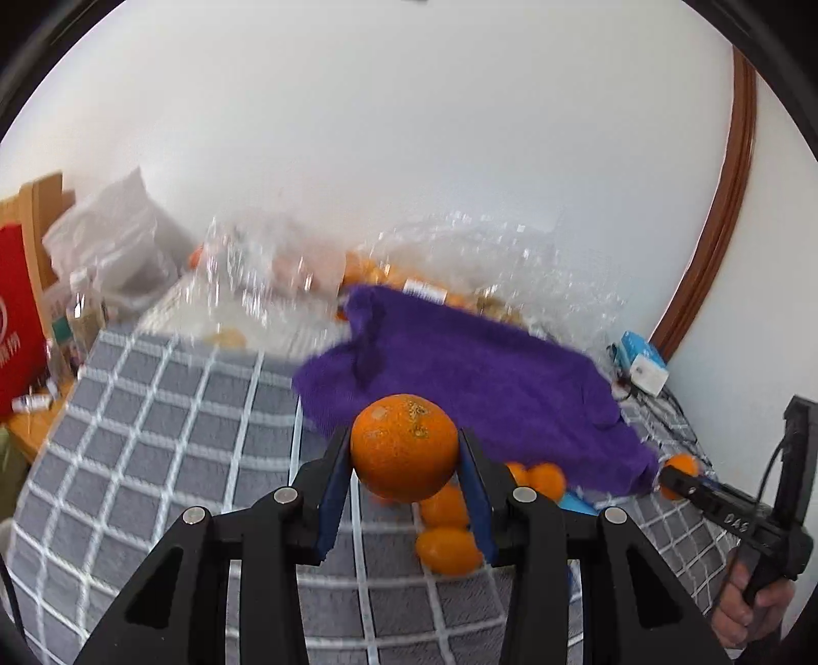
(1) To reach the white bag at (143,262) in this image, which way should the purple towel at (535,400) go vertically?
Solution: Up.
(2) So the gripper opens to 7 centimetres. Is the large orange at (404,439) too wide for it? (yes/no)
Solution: No.
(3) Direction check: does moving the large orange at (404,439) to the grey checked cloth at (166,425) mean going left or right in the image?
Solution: Left.
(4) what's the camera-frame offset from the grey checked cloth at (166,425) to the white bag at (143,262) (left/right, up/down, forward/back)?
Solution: 21.6 centimetres to the left, 19.0 centimetres up, 15.7 centimetres forward.
